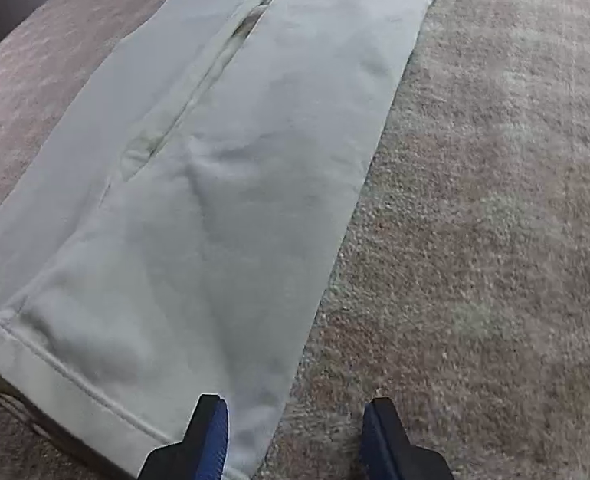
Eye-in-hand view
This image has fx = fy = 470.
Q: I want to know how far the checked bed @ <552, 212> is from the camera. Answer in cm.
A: I'd say 12.0 centimetres.
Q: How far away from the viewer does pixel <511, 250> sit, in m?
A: Roughly 0.121 metres.
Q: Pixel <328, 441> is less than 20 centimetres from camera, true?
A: yes
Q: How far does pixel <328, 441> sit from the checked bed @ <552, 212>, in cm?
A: The distance is about 8.9 centimetres.
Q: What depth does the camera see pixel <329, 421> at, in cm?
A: Looks like 11.9 centimetres.
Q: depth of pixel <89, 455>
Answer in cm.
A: I'd say 12.4 centimetres.
